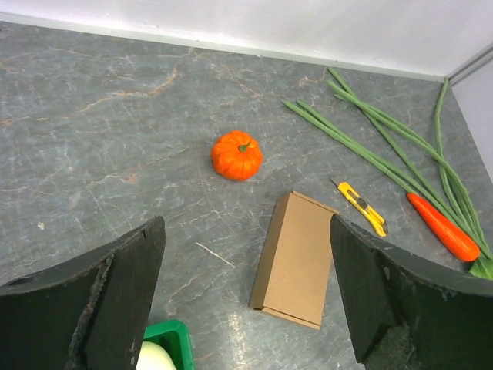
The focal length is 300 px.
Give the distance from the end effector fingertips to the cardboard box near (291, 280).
11.8in
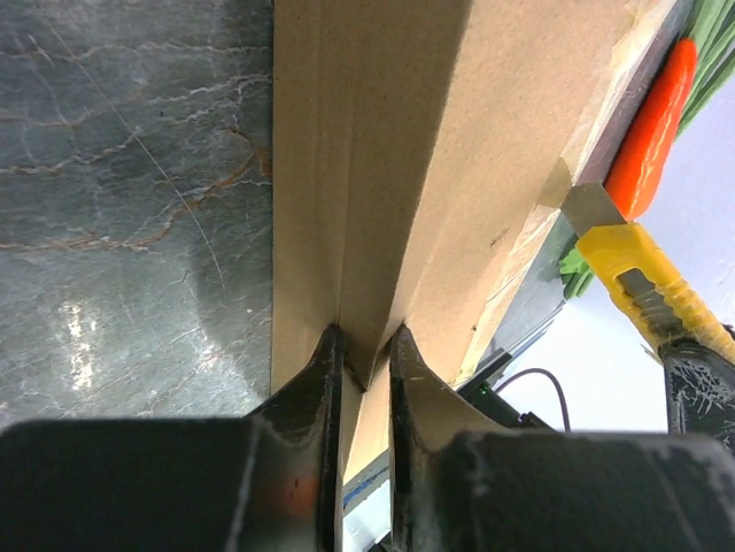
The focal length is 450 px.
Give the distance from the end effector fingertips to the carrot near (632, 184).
14.1in
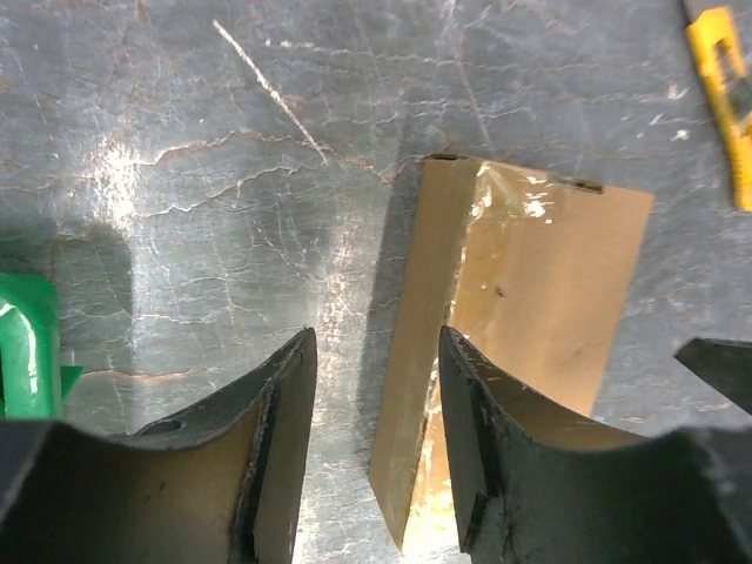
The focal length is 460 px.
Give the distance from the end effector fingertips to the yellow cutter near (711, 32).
9.9in
